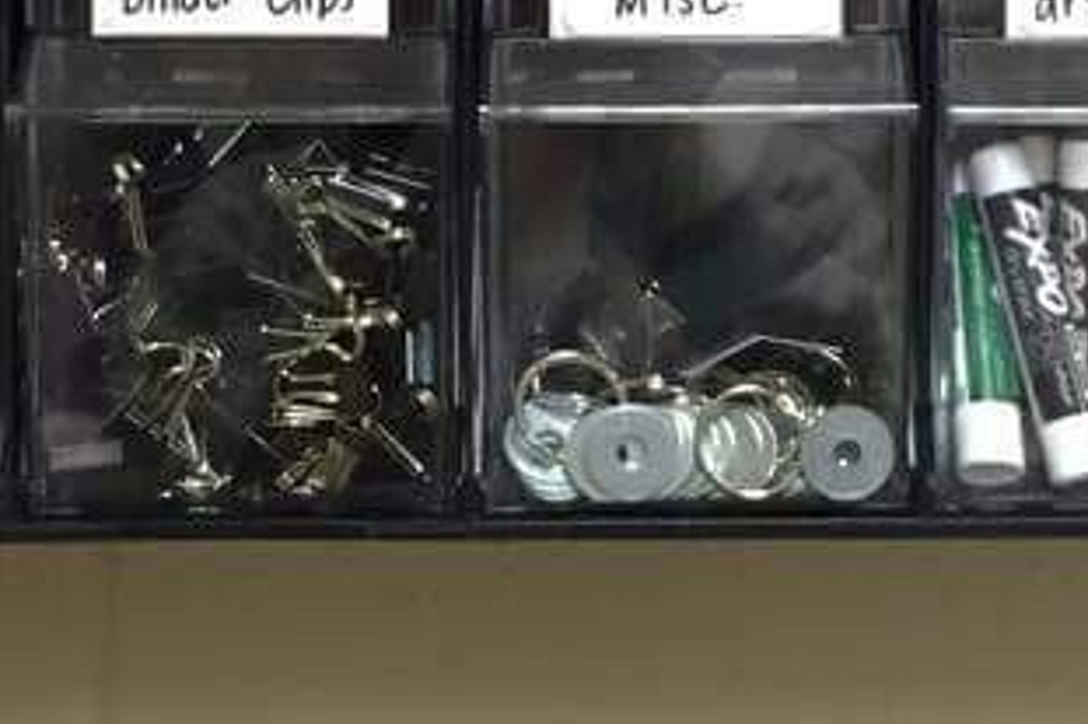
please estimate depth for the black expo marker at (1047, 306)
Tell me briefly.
Looks like 100.0 centimeters.
